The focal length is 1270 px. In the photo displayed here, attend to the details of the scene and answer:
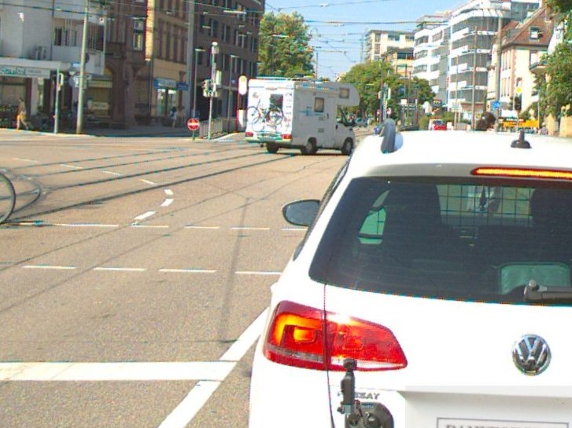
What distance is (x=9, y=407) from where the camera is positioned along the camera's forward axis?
6.83 metres

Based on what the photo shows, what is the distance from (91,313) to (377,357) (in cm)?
641

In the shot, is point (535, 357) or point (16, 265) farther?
point (16, 265)

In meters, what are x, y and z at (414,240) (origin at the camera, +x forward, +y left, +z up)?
(3.67, -0.37, -0.08)

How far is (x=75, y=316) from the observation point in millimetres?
9704

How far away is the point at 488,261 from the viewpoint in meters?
3.64

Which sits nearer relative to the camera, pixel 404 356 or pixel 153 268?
pixel 404 356

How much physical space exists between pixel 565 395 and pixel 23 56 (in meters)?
71.3

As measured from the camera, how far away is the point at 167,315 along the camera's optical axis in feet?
32.1

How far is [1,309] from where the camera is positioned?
10009 mm

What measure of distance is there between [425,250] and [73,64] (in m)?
75.4

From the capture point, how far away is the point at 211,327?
9.09 meters

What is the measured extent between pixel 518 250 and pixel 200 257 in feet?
31.9

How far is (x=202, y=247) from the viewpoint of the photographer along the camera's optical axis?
1459cm

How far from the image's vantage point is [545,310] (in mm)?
3570

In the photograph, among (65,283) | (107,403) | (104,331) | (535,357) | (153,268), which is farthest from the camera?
(153,268)

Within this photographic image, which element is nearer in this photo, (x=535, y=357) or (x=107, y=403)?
(x=535, y=357)

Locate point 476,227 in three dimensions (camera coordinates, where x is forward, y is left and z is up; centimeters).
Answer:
(371, -56, -4)

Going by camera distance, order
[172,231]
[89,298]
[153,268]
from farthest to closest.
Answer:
[172,231] → [153,268] → [89,298]

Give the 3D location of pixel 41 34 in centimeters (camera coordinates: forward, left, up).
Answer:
(7531, 1390, 987)

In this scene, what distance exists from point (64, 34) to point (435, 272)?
7821 centimetres

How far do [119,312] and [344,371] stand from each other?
624 cm

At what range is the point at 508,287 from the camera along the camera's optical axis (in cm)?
366
